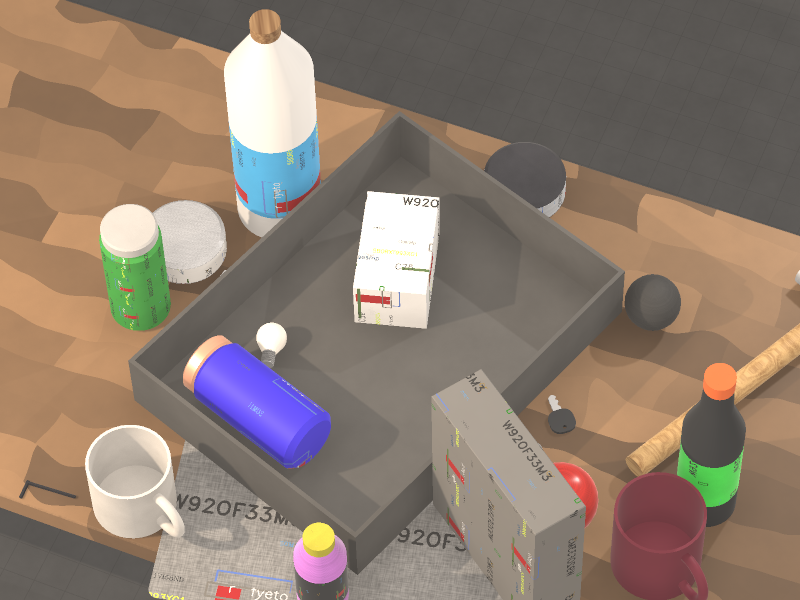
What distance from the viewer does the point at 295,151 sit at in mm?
3300

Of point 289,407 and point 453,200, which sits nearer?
point 289,407

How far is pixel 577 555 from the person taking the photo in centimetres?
308.2

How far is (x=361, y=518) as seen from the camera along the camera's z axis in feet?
10.626

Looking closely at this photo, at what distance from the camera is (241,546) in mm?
3228

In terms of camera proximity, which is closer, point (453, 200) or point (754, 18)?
point (453, 200)

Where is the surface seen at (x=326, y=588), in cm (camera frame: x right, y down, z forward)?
(-6.9, 27.2, 313.7)

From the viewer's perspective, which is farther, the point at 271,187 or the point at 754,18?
the point at 754,18

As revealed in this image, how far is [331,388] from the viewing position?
3.319 meters

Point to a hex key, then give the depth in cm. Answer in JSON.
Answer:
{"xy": [45, 488], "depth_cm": 326.4}

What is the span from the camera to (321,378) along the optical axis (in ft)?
10.912

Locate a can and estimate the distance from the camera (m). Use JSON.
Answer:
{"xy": [530, 174], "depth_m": 3.419}

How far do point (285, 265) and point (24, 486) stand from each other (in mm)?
360

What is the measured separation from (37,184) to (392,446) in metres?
0.491

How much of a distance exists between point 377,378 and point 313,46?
1122mm

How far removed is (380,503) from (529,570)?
0.770ft

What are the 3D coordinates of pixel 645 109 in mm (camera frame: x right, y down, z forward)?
(318, -247, 4301)

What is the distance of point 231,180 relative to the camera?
346.3 centimetres

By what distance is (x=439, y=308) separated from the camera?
3.369 metres
